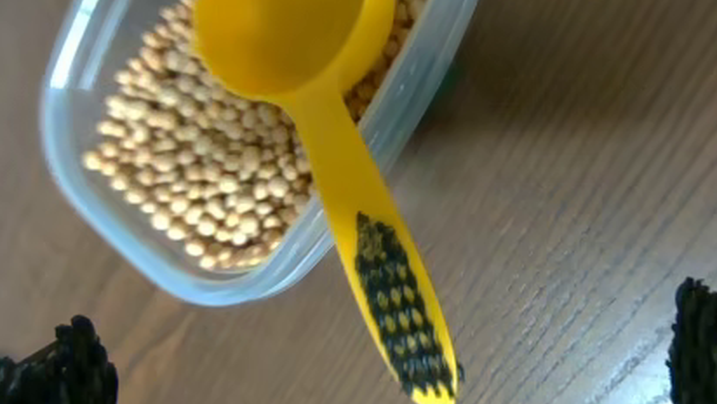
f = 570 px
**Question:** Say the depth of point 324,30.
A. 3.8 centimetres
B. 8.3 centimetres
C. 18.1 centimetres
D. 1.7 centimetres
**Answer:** C. 18.1 centimetres

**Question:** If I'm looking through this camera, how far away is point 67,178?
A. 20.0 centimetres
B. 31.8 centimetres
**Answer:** A. 20.0 centimetres

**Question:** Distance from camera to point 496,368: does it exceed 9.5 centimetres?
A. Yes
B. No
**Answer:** A. Yes

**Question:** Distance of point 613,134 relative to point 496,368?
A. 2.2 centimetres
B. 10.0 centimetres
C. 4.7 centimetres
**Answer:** B. 10.0 centimetres

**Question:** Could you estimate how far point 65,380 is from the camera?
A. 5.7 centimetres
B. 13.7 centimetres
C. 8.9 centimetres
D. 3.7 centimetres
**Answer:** C. 8.9 centimetres

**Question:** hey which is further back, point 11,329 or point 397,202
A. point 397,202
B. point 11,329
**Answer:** B. point 11,329

